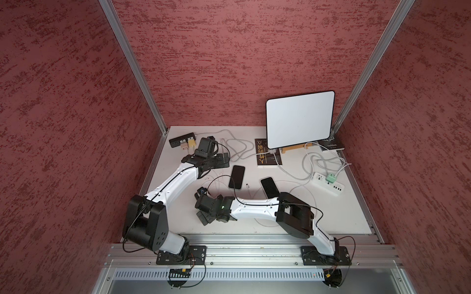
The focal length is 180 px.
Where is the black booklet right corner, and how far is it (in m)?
(333, 143), 1.142 m
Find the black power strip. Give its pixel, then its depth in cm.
(175, 142), 111.5 cm
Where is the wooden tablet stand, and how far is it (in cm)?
(283, 150), 108.7 cm
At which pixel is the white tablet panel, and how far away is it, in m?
(300, 119), 1.028 m
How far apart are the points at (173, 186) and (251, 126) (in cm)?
83.0
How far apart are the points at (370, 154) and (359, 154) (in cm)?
8.0
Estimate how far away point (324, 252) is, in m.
0.627
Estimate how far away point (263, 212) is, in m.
0.537
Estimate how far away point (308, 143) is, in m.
1.089
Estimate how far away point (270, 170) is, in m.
1.028
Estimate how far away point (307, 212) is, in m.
0.536
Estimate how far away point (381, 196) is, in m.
0.851
